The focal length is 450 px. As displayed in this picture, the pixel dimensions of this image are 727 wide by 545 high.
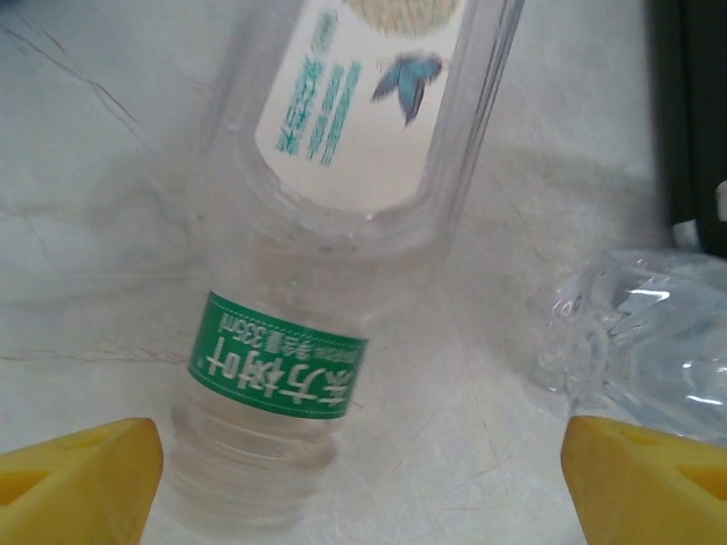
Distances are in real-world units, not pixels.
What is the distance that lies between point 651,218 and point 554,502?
0.110 m

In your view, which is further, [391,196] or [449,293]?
[449,293]

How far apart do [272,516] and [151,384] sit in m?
0.051

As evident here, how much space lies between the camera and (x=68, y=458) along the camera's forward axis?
0.236 ft

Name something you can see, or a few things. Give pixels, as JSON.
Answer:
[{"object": "crumpled clear bottle", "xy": [648, 329]}, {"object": "clear plastic bottle", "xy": [329, 227]}]

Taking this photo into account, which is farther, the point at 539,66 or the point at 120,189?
the point at 539,66

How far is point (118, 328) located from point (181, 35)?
3.45 inches

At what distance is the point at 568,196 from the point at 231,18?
12.8 cm

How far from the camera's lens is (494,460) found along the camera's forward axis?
0.146m

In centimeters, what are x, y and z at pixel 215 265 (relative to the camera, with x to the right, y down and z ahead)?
(-4.1, -0.3, 12.9)

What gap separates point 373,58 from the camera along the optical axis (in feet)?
0.264

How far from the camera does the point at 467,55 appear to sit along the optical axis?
155 millimetres

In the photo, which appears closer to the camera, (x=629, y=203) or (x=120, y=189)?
(x=120, y=189)

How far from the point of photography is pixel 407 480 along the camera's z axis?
139 mm

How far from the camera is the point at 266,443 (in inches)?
5.09

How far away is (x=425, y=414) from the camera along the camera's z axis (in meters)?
0.142

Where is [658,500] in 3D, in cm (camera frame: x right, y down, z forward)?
(4.5, 3.4, 6.6)

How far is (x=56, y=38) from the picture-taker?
0.404 ft
